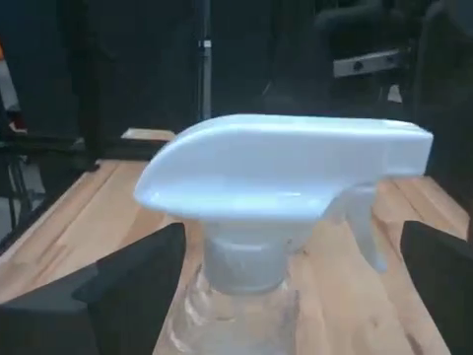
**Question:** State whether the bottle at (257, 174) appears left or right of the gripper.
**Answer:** Left.

